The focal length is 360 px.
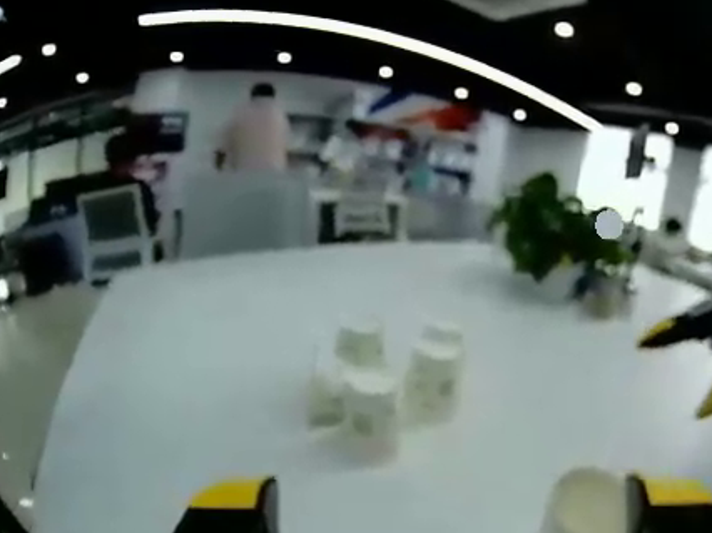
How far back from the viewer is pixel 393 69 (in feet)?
16.812

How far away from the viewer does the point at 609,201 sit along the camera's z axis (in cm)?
460.6

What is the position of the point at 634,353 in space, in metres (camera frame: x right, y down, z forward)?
(0.549, 0.157, 0.535)

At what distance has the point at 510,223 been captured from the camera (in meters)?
0.834

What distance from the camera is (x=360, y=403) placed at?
300 mm

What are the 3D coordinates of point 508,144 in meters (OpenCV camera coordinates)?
(2.847, -2.528, 6.317)

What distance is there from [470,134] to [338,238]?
4151 mm

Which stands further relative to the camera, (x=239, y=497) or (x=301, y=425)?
(x=301, y=425)

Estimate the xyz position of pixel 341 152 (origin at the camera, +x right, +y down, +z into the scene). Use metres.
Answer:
(-0.238, -1.480, 4.505)

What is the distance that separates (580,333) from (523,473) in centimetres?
46.1

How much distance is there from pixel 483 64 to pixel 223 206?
4.091 m

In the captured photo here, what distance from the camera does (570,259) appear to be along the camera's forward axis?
2.463 feet

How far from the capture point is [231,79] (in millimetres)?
4330

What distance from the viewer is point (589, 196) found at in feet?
16.194

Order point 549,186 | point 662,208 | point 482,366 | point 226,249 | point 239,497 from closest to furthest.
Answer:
point 239,497 → point 482,366 → point 549,186 → point 226,249 → point 662,208

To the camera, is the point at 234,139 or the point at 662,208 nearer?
the point at 234,139

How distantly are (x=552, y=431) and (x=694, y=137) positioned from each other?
5.957m

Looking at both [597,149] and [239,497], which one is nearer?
[239,497]

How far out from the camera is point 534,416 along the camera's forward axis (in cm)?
37.4

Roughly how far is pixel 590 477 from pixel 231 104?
5.284 metres

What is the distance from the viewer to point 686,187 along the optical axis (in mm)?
3498

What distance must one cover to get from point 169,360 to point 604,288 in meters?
0.914

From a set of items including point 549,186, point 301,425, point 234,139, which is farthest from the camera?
point 234,139
